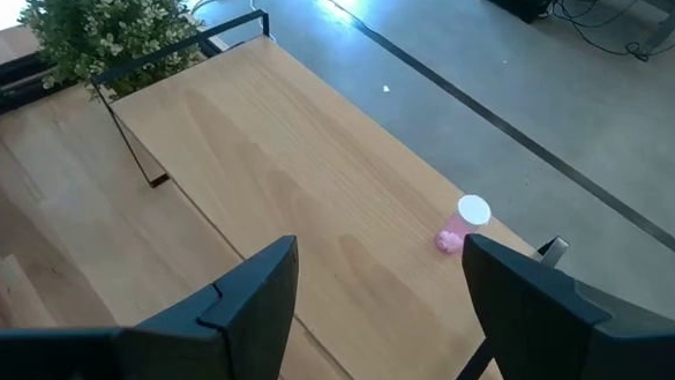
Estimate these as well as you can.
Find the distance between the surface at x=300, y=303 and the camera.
around 29.4cm
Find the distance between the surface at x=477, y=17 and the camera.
around 234.5cm
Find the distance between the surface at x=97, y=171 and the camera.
around 50.5cm
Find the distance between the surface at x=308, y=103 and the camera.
around 40.9cm
